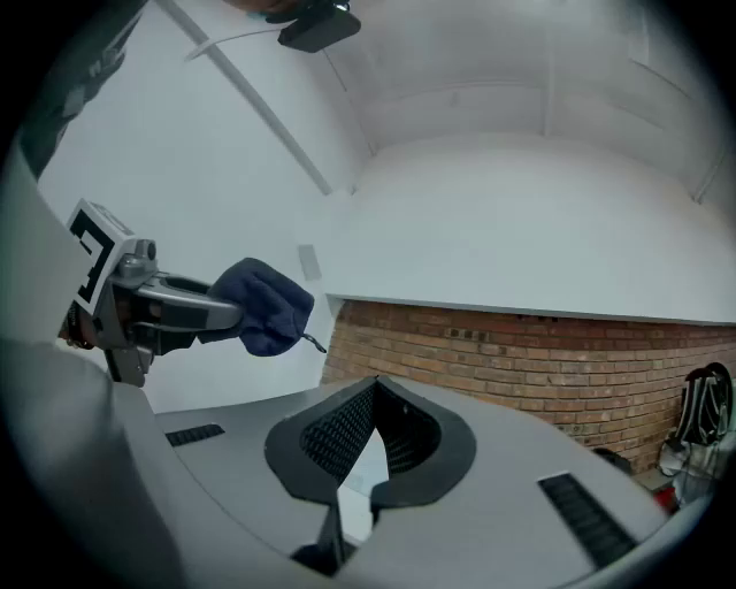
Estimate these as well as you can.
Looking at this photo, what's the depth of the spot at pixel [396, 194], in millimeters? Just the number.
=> 1221
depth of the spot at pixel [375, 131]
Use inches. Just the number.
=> 60.4
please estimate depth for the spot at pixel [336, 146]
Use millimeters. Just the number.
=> 1172
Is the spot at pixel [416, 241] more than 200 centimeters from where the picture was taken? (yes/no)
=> No
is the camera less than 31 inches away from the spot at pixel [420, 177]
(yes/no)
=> No
